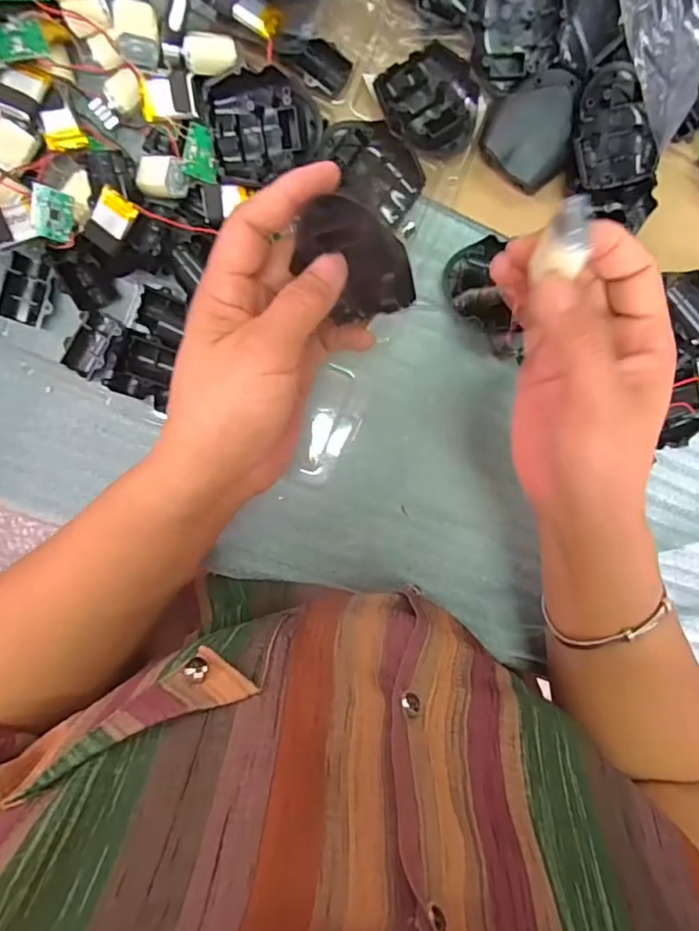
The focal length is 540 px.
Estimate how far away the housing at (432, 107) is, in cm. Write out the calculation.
Endpoints: (407, 57), (463, 150)
Real span ≈ 6.3 cm
Span in the image = √((463 − 407)² + (150 − 57)²) = 109 px
Distance from the camera = focal length × real span ÷ span in the image = 540 × 6.3 ÷ 109 = 31.2 cm
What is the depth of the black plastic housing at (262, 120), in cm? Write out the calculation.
Endpoints: (229, 74), (265, 184)
Real span ≈ 6.2 cm
Span in the image = √((265 − 229)² + (184 − 74)²) = 116 px
Distance from the camera = focal length × real span ÷ span in the image = 540 × 6.2 ÷ 116 = 28.9 cm
